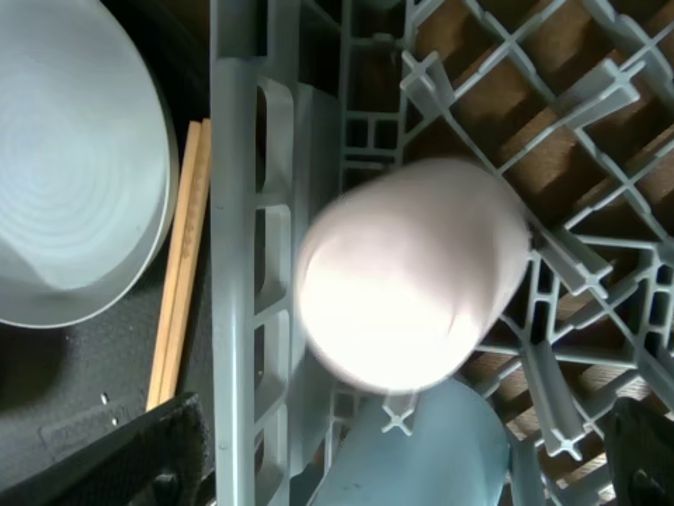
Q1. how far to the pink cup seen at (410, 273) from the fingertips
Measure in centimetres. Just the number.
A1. 4

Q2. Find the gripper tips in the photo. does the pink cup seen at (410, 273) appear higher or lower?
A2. higher

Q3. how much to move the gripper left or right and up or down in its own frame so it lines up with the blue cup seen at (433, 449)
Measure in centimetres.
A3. 1 right, 7 down

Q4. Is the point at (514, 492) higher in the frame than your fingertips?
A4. no

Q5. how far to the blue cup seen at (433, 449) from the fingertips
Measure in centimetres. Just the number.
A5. 8

